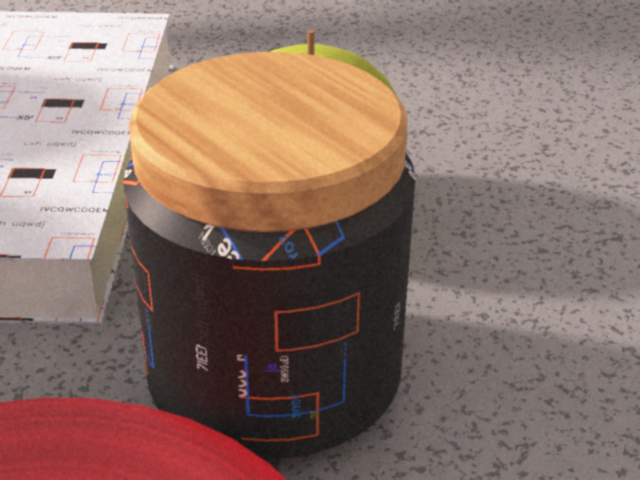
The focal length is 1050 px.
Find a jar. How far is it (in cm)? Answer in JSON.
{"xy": [271, 247], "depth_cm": 26.4}
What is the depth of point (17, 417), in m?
0.303
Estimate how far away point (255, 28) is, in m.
0.556
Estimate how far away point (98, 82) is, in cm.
44.6
